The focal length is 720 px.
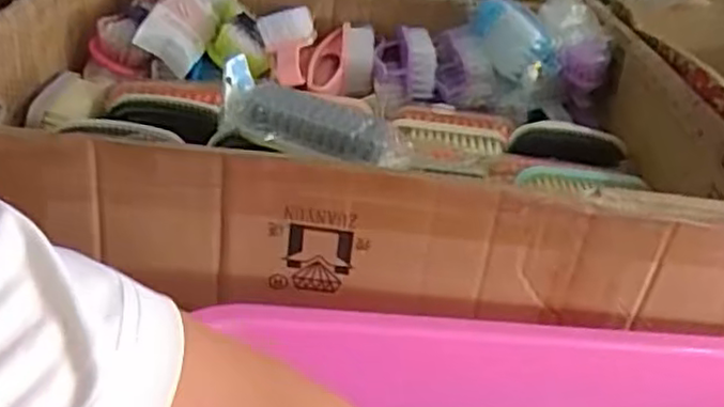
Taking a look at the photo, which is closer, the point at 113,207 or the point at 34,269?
the point at 34,269

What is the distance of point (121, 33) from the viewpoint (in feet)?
2.468

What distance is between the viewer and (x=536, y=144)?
69.9 cm

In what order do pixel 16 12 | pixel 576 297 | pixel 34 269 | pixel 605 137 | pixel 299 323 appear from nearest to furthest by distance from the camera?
pixel 34 269, pixel 299 323, pixel 576 297, pixel 16 12, pixel 605 137

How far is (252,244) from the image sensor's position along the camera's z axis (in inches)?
18.33

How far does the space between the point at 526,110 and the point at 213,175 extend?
41.9 centimetres

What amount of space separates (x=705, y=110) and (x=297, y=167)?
1.175 ft

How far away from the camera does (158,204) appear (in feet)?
1.478

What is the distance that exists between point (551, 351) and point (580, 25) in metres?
0.464

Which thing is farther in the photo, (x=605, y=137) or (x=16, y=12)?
(x=605, y=137)

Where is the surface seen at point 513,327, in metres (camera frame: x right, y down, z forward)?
(0.093, 0.076, 0.441)

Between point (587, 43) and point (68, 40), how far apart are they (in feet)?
1.716

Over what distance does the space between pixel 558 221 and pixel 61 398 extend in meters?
0.310

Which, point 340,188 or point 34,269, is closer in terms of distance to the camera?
point 34,269

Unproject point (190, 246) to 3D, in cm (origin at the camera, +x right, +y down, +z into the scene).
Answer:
(-11.0, 2.8, 46.5)

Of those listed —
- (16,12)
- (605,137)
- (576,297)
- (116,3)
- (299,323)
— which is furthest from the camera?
(116,3)

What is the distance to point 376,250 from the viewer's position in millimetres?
463

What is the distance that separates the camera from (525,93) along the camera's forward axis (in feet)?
2.442

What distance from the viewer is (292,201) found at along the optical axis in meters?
0.449

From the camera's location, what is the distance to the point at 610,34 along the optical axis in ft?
2.494

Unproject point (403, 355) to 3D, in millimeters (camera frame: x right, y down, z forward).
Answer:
(25, 91, 429)

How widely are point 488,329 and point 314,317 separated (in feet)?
0.346

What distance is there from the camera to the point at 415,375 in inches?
17.03
